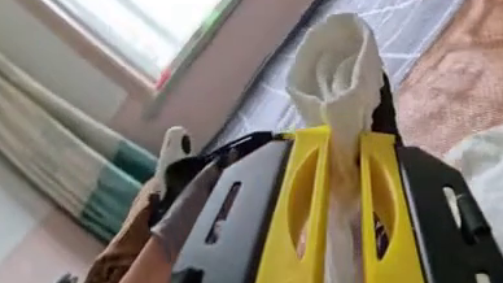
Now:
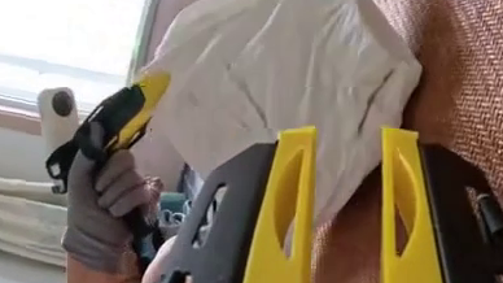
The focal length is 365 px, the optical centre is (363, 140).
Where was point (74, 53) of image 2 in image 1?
out of view
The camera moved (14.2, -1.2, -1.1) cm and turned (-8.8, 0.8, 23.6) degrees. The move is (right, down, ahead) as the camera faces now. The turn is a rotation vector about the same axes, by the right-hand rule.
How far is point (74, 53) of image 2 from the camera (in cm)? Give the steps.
Match in image 1: out of view, so can't triangulate
Depth ≈ 179.4 cm
